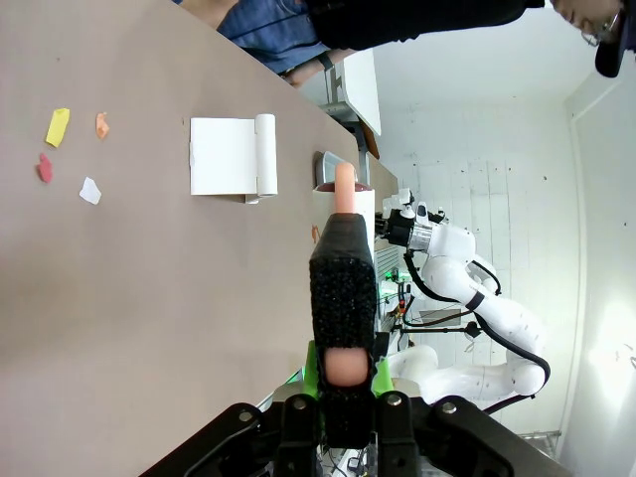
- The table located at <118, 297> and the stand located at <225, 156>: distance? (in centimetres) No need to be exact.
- They're about 22 centimetres apart.
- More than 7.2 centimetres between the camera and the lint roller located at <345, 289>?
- Yes.
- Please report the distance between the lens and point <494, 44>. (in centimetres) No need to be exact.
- About 250 centimetres from the camera.
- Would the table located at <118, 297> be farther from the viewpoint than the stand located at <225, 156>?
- No.
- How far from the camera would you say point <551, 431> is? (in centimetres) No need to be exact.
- It's 337 centimetres away.
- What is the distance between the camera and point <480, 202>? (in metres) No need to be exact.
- 3.64 metres or so.
